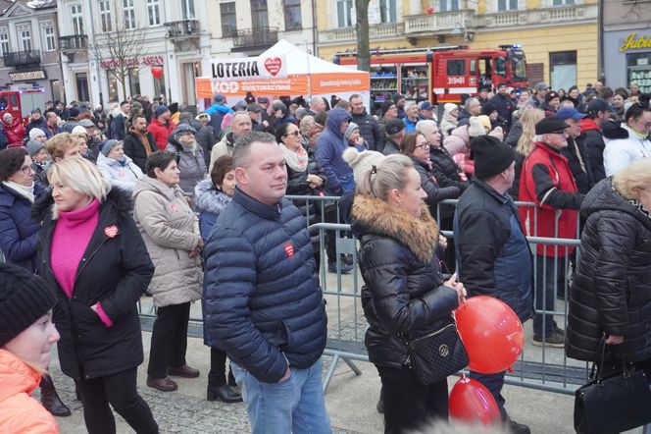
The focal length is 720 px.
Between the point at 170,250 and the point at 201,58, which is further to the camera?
the point at 201,58

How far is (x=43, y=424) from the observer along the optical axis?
2.04m

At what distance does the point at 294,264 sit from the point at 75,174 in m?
1.38

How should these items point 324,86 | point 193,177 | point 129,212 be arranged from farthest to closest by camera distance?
point 324,86
point 193,177
point 129,212

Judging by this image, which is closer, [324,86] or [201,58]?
[324,86]

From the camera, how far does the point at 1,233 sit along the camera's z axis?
5031 mm

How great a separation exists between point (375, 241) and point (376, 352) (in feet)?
1.96

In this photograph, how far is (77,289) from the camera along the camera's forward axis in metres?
3.92

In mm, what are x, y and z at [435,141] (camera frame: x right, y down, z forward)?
(1115, -758, 7281)

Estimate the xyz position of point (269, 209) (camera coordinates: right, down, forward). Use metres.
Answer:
(-0.26, -0.03, 3.38)

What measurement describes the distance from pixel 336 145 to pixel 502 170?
163 inches

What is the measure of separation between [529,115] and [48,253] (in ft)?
15.8

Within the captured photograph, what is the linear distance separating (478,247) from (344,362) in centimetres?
217

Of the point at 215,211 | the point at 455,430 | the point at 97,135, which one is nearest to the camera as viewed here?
the point at 455,430

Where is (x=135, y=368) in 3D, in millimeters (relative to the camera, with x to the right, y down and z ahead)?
(-1083, 865, 4113)

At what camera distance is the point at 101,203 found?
4012 millimetres

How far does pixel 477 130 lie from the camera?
8.45m

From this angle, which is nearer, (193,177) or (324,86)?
(193,177)

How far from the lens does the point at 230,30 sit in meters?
43.9

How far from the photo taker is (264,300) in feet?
11.0

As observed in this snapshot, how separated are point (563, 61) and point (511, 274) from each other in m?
31.7

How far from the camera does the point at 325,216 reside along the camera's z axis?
7590 mm

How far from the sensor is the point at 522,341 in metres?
3.86
